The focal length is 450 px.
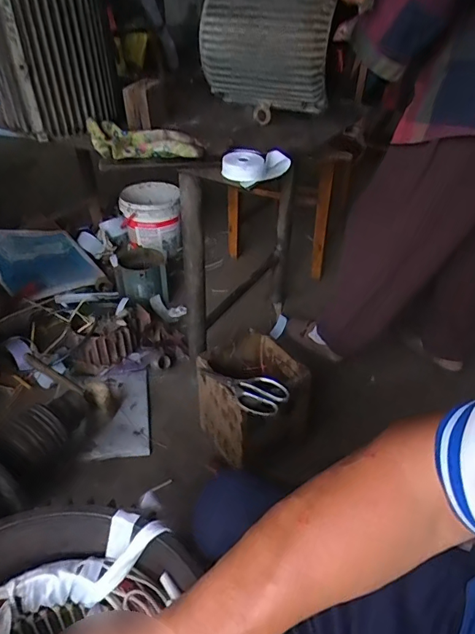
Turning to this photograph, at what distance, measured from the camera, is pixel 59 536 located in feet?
1.69

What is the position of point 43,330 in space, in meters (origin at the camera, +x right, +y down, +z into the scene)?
(-0.629, 0.045, 1.475)

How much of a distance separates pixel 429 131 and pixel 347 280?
82.5 cm

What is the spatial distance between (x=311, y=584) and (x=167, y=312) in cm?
132.6

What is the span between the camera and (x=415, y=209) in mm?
1115

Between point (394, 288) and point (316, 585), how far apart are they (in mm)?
1267

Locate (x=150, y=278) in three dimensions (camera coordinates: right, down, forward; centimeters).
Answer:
(-29.9, -13.2, 156.5)

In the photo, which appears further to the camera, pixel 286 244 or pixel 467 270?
pixel 286 244

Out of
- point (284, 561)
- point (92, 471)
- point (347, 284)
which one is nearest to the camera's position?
point (284, 561)

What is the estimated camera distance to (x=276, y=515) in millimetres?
348

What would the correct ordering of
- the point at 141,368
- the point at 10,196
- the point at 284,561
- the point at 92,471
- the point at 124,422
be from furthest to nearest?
the point at 10,196
the point at 141,368
the point at 124,422
the point at 92,471
the point at 284,561

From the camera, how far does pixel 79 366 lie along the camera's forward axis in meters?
1.34

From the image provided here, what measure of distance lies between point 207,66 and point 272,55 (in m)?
0.18

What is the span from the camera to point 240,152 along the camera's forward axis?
85.2 cm

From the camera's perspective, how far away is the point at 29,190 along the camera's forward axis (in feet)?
6.37

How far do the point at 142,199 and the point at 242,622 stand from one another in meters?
1.92

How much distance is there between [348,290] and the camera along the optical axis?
5.389ft

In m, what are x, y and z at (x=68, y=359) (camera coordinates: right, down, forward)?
(-0.497, 0.124, 1.335)

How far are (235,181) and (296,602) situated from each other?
65.9 cm

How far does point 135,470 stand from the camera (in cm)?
105.9

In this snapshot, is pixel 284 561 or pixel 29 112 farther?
pixel 29 112

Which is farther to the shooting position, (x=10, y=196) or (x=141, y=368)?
(x=10, y=196)

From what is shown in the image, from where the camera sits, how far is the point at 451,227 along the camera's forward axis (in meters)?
1.11
